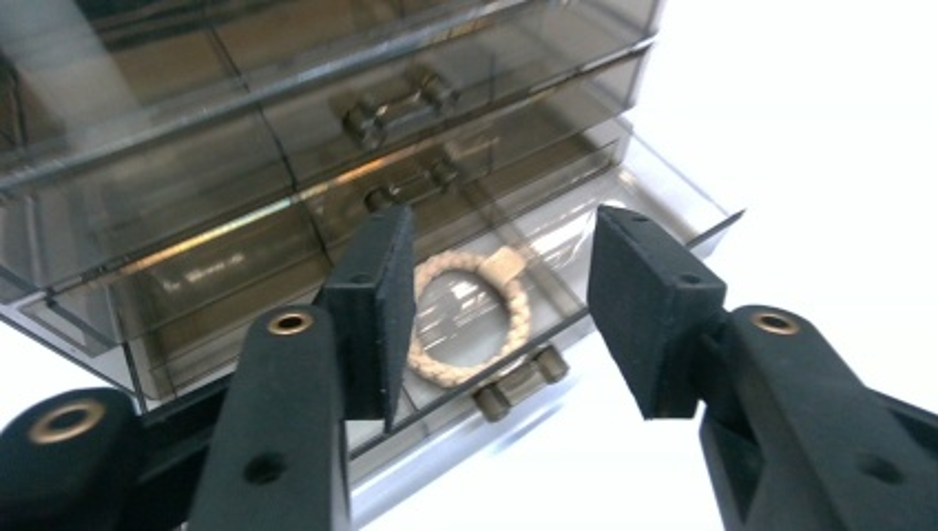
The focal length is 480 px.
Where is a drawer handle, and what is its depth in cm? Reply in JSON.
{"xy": [377, 116], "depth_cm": 13.8}
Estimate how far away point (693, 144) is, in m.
0.267
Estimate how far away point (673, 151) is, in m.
0.264
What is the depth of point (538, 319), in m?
0.199
